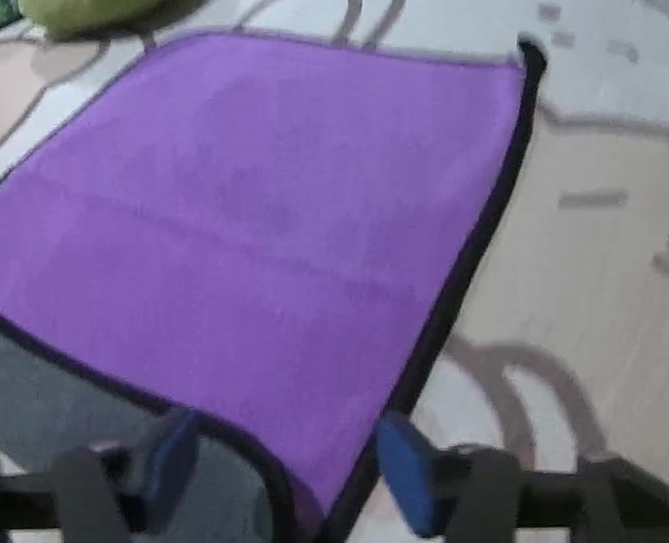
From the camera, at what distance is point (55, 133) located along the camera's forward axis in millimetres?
379

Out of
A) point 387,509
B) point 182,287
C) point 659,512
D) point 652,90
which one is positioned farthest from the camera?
point 652,90

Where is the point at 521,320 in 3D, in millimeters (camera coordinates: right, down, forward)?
(78, 20, 239)

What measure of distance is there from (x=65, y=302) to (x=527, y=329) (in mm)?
216

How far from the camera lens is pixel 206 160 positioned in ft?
1.075

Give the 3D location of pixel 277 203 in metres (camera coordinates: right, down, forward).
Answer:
(-0.028, -0.034, 0.297)

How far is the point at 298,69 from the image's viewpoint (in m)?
0.380

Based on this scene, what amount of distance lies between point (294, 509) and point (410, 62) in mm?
293

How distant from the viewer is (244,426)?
0.219m

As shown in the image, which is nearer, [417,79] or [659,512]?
[659,512]

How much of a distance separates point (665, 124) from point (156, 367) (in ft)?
1.028

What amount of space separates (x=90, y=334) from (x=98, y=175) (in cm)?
12.1

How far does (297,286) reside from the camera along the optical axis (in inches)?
10.27

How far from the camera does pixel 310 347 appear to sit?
24.0 cm

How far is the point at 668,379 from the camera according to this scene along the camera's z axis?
209 millimetres

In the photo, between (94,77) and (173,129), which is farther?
(94,77)

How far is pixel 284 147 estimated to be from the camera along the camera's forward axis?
32.6cm

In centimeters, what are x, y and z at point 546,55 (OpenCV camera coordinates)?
(14.6, -14.6, 36.7)

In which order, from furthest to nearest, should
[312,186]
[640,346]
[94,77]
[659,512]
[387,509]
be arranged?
[94,77], [312,186], [640,346], [387,509], [659,512]

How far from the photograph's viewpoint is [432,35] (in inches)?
15.77

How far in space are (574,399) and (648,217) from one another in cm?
11.3

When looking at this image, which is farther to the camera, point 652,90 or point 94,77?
point 94,77

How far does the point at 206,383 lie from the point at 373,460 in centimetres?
7.6
